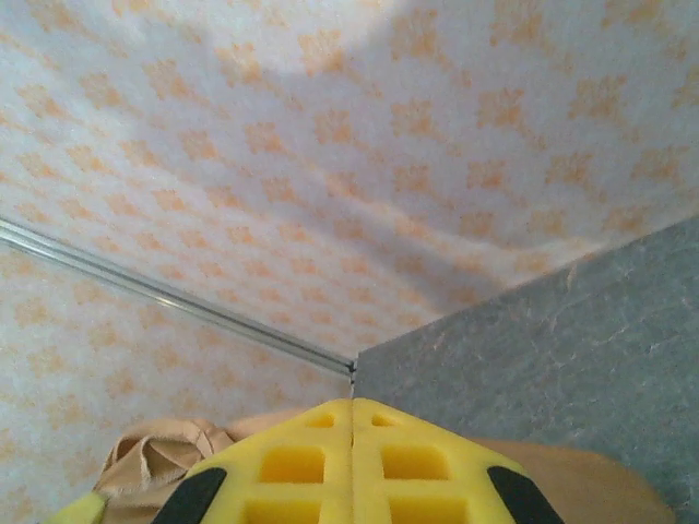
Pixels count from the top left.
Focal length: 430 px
Prompt: The surface at (580, 71) and the surface at (558, 145): which one is nearer to the camera?
Response: The surface at (580, 71).

Prompt: Can you tell how far the surface at (6, 353) is from the camera?
Response: 70.6 cm.

Prompt: Length of the straight line joining the surface at (6, 353) and the surface at (592, 182)?
Response: 92.6 cm.

Prompt: Tell me the distance from the viewpoint to the surface at (592, 182).
Response: 51.6 cm.

Prompt: What's the camera's distance to the surface at (601, 252)?
Response: 60.2 cm.

Prompt: How far is the surface at (429, 307) to the surface at (580, 71)?
Response: 48.9 cm.

Prompt: How much distance separates the camera from the surface at (135, 418)?
Response: 77.5 cm.

Prompt: Please determine how far apart the surface at (135, 418) and the surface at (558, 145) are.
Response: 81.4 cm.

